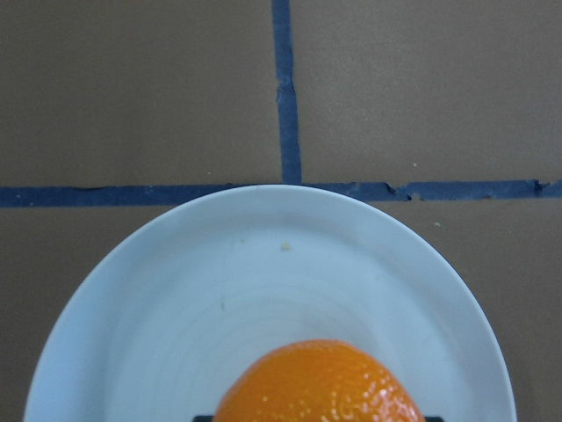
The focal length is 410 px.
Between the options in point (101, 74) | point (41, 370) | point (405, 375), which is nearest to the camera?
point (41, 370)

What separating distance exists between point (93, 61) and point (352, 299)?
17.2cm

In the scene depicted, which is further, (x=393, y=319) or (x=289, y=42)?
(x=289, y=42)

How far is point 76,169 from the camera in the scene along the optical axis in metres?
0.191

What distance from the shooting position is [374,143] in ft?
0.671

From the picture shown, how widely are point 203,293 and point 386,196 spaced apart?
9.8 centimetres

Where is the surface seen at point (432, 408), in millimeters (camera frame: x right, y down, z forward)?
(64, 84, 172)

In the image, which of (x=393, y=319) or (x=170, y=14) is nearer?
(x=393, y=319)

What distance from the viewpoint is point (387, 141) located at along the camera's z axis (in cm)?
20.5

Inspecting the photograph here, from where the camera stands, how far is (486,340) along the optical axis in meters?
0.168

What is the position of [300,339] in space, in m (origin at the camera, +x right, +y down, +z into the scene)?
(0.008, 0.057, 0.177)

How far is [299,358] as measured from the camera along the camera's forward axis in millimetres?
153

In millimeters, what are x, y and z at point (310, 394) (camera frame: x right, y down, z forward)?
(10, 63, 138)

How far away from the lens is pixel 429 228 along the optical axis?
0.196 m

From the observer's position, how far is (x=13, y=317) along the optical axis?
17.4 cm

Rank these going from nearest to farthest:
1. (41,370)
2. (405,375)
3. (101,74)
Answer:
(41,370), (405,375), (101,74)

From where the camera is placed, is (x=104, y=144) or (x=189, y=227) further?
(x=104, y=144)

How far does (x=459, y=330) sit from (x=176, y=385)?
0.402ft

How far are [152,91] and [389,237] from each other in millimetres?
135

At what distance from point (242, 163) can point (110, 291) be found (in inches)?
3.22

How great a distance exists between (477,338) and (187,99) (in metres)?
0.172

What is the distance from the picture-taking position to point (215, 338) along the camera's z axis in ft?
0.573

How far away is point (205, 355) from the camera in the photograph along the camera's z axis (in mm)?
173
